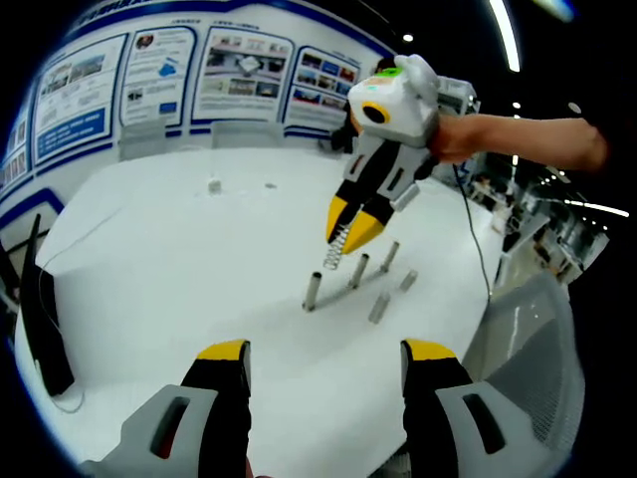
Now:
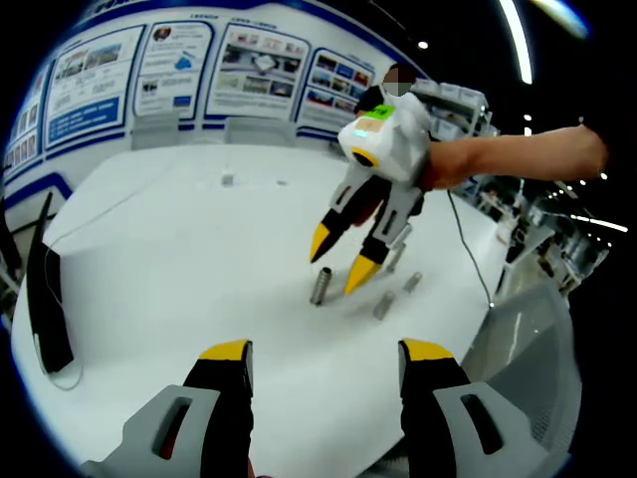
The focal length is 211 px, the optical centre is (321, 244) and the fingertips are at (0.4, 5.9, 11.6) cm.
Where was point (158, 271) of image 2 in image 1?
[150, 288]
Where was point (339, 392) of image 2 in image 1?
[337, 399]
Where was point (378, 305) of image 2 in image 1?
[373, 308]
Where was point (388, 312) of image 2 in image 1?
[383, 314]
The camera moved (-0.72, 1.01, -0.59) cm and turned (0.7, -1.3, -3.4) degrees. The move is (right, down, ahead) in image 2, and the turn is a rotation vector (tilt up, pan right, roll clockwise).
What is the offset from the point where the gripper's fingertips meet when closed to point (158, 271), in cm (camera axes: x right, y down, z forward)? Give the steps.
Same point in image 1: (150, 288)
Lens distortion: too large to triangulate
Depth: about 22.5 cm
Right of the camera: about -22.4 cm
Down from the camera: about 3.7 cm
From the fingertips = (right, down, depth) - fingertips = (-22.4, 3.7, 22.5) - (0.4, 5.9, 11.6) = (-22.8, -2.2, 10.9) cm
Would the fingertips close on that exact spot? no
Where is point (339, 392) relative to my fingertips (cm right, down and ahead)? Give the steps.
Same point in image 1: (337, 399)
Lens distortion: too large to triangulate
Depth: about 17.3 cm
Right of the camera: about 1.8 cm
Down from the camera: about 14.9 cm
From the fingertips = (right, down, depth) - fingertips = (1.8, 14.9, 17.3) - (0.4, 5.9, 11.6) = (1.4, 9.0, 5.7) cm
Would the fingertips close on that exact spot? no
